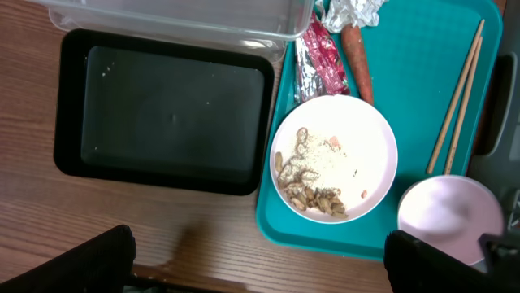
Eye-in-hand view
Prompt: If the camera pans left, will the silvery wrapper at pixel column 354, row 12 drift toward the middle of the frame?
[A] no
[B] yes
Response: A

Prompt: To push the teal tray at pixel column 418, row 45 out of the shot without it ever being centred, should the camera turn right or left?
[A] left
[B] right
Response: A

